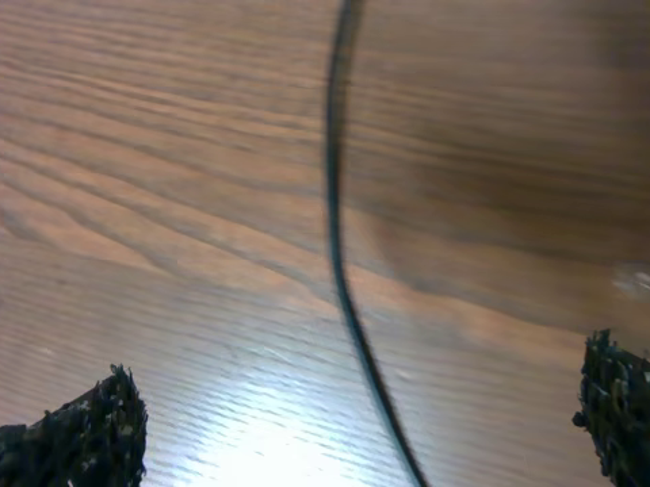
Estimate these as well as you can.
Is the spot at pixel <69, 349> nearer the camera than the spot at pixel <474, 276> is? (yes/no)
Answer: no
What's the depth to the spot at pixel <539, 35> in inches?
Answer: 7.6 inches
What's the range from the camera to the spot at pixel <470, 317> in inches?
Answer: 7.5 inches
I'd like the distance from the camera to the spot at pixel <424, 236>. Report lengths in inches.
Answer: 7.7 inches
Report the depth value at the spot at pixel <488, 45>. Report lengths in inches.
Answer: 7.8 inches
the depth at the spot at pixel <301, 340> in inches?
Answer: 8.0 inches
